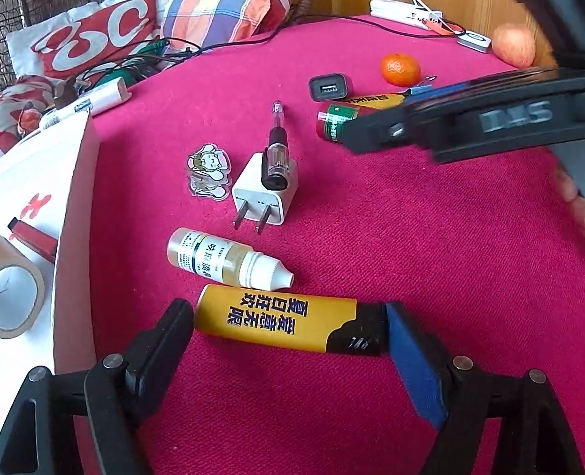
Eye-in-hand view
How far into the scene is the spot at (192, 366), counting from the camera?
about 110 millimeters
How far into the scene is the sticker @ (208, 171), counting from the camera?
about 162 millimeters
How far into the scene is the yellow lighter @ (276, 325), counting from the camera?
about 108 millimeters
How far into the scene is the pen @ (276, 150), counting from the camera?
about 131 millimeters
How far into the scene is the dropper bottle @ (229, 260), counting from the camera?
about 121 millimeters
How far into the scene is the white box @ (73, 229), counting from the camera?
about 127 millimeters
